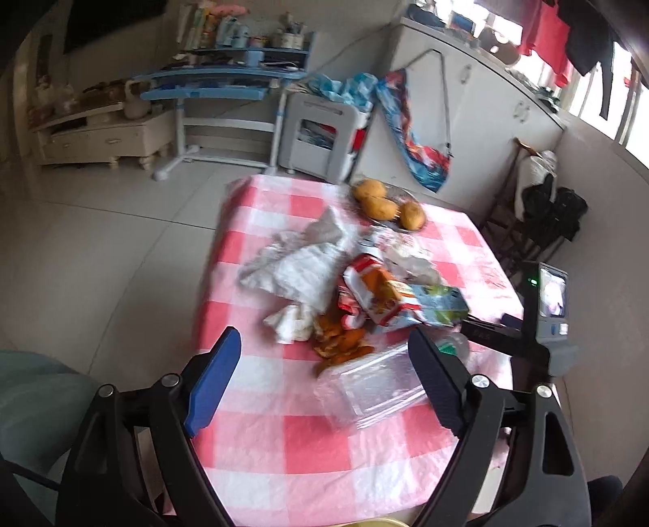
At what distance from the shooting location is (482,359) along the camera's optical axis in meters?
0.261

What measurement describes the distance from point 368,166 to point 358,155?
0.076 metres

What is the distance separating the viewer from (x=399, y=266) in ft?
0.947

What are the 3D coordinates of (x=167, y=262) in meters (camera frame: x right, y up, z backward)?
(-0.549, 0.007, -0.763)

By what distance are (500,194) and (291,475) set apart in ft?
5.391

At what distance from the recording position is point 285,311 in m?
0.234

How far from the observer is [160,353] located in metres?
0.554

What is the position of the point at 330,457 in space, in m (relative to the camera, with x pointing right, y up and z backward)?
(0.006, -0.161, -0.163)

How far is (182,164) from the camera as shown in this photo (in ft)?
3.940

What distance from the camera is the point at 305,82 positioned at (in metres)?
1.017

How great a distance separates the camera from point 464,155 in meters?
1.119

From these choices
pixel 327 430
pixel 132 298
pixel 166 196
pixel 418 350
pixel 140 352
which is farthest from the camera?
pixel 166 196

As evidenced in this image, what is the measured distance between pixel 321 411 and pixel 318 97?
1.166 m

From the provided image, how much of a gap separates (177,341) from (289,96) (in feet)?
3.634

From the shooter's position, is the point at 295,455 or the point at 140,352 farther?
the point at 140,352

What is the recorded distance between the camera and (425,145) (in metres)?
1.095

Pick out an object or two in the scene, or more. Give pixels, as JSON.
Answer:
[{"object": "clear plastic box", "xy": [365, 393]}]

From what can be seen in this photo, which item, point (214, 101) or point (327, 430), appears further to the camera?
point (214, 101)
